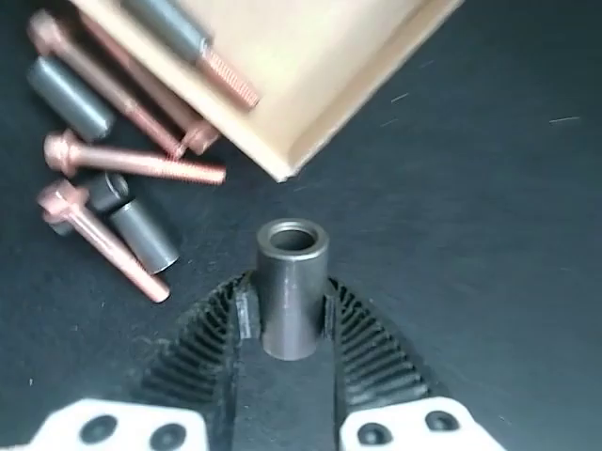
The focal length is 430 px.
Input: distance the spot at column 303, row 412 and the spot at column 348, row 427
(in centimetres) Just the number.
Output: 19.4
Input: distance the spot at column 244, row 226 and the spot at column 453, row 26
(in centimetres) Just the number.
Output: 14.0
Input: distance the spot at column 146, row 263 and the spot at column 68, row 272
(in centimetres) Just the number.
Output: 4.0
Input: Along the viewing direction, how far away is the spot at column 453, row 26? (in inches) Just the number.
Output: 8.0
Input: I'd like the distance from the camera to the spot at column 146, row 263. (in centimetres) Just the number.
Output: 21.4
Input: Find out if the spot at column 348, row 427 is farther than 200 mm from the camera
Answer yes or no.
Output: No
